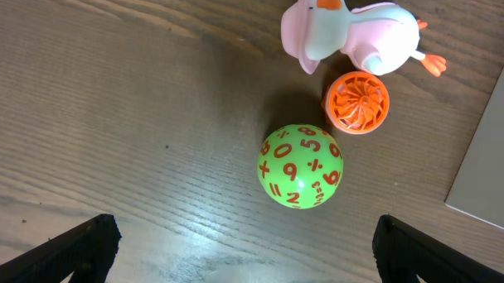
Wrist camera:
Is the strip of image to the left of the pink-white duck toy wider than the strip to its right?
yes
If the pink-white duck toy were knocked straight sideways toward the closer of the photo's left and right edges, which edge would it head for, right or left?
right
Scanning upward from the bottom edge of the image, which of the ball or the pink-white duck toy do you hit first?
the ball
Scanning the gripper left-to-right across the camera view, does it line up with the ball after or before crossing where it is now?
after
